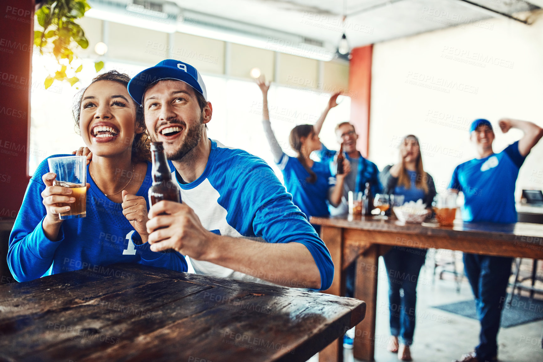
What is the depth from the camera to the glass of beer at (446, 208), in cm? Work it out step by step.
Edges: (450, 191), (448, 226)
Real span parallel to the image plane ≈ 22.3 cm
Span in pixels = √((450 - 448)² + (226 - 191)²) = 35 px
Focal length ≈ 410 px
Distance from the camera = focal length × real span / span in pixels = 410 × 22.3 / 35 = 261.2 cm
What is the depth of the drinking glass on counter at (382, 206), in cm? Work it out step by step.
Edges: (381, 194), (381, 219)
Real span parallel to the image plane ≈ 18.8 cm
Span in pixels = 219 - 194 = 25 px
Distance from the camera = focal length × real span / span in pixels = 410 × 18.8 / 25 = 308.3 cm
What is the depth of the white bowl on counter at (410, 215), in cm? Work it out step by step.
Edges: (392, 208), (427, 213)
Real span parallel to the image plane ≈ 23.1 cm
Span in pixels = √((427 - 392)² + (213 - 208)²) = 35 px
Distance from the camera = focal length × real span / span in pixels = 410 × 23.1 / 35 = 270.6 cm
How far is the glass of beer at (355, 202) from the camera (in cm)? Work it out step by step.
Edges: (355, 191), (354, 214)
Real span parallel to the image plane ≈ 18.7 cm
Span in pixels = √((355 - 354)² + (214 - 191)²) = 23 px
Distance from the camera = focal length × real span / span in pixels = 410 × 18.7 / 23 = 333.3 cm
